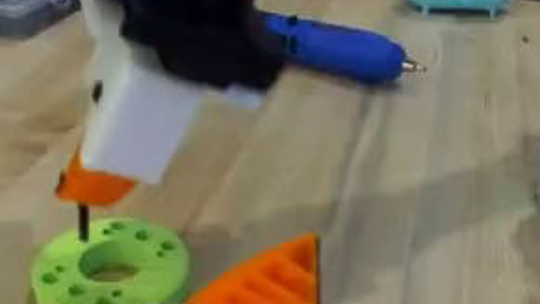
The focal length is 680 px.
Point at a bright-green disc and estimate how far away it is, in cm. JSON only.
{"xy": [114, 275], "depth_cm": 40.7}
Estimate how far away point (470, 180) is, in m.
0.526
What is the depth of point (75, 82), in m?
0.605
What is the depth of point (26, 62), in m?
0.632
